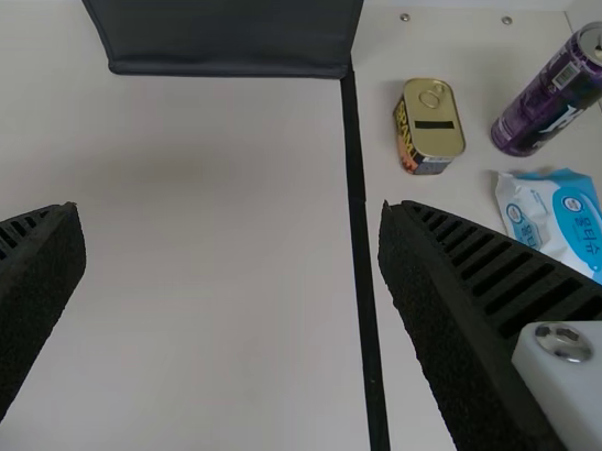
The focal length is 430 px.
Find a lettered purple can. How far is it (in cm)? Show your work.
Pixel: (554, 94)
Endpoints: (539, 72), (583, 111)
Apparent size = sqrt((583 - 539)^2 + (111 - 72)^2) = 59 px
Actual size: about 5.5 cm
Distance from the camera = focal length * actual size / apparent size = 430 * 5.5 / 59 = 40.1 cm
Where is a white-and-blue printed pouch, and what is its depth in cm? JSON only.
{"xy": [559, 218], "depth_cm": 40.8}
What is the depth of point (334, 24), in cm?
47.6
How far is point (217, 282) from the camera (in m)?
0.434
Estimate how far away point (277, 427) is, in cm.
38.0
